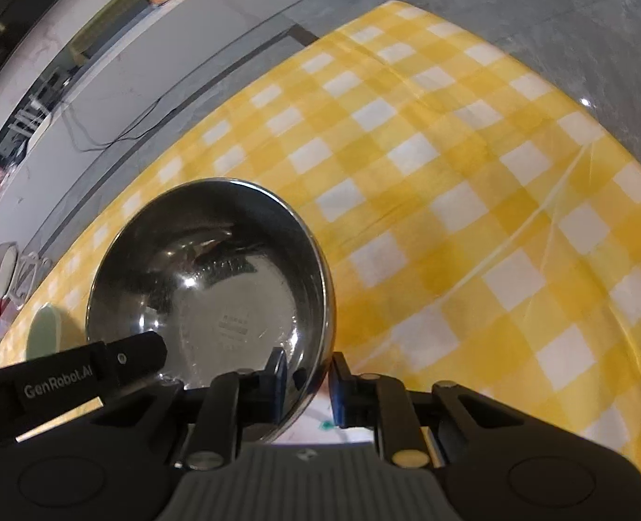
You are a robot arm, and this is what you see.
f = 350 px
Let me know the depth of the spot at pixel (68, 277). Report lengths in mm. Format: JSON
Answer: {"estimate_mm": 376}
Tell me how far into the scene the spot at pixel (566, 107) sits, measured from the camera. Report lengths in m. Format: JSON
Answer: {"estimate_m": 0.207}
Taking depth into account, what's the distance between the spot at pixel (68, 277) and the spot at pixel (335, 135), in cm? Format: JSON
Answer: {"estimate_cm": 37.8}
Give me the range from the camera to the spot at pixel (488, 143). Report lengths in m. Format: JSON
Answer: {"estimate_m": 0.224}
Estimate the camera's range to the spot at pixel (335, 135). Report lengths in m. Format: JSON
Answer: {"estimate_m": 0.279}
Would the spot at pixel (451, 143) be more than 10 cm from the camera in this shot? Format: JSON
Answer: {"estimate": true}
